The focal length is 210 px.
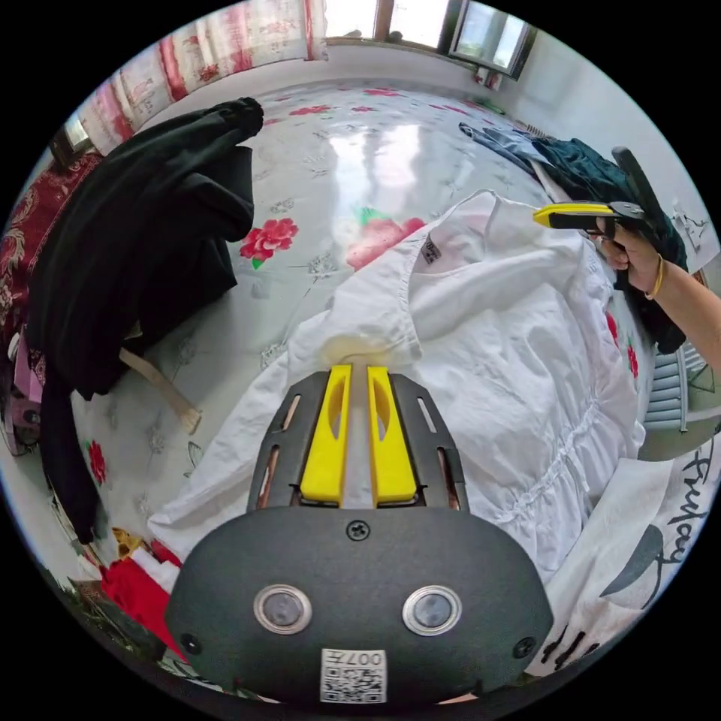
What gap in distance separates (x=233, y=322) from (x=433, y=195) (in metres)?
0.423

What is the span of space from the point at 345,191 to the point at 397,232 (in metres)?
0.146

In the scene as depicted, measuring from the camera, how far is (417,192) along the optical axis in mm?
320

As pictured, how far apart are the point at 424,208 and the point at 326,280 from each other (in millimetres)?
237

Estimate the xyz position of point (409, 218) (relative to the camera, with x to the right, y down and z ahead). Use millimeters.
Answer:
(79, -248, 300)

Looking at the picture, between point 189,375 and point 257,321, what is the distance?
0.125m

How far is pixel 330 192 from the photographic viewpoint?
31.0cm

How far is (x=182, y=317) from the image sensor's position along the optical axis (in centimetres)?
23.5

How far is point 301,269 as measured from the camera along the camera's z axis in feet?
0.887

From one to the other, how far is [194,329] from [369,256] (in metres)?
0.275

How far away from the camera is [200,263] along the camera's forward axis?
0.206m

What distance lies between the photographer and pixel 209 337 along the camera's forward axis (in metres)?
0.245

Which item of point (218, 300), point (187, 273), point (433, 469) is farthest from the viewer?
point (218, 300)

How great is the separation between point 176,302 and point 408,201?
0.407 metres

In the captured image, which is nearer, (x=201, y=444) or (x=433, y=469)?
(x=433, y=469)

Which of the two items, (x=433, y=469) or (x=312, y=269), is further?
(x=312, y=269)

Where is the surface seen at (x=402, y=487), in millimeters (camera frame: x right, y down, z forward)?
(13, 40, 63)

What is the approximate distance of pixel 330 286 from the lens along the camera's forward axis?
266 mm

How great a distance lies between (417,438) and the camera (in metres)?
0.079

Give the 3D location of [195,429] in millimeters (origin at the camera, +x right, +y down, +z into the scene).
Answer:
(-218, 83, 218)

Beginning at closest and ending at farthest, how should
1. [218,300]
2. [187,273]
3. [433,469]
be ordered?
[433,469] < [187,273] < [218,300]

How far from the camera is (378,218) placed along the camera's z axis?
296 millimetres

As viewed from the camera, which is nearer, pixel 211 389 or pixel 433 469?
pixel 433 469
